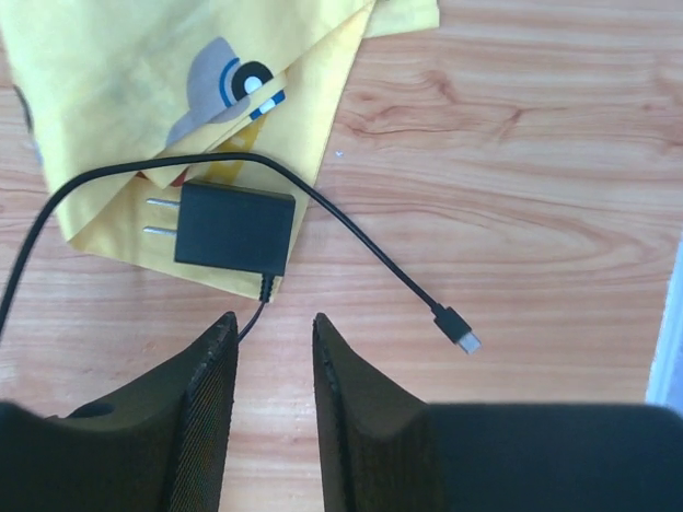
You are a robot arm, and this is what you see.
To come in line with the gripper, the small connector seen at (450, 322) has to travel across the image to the left.
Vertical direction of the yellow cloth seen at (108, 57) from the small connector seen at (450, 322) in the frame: up
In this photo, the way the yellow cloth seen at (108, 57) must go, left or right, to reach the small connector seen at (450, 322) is right.
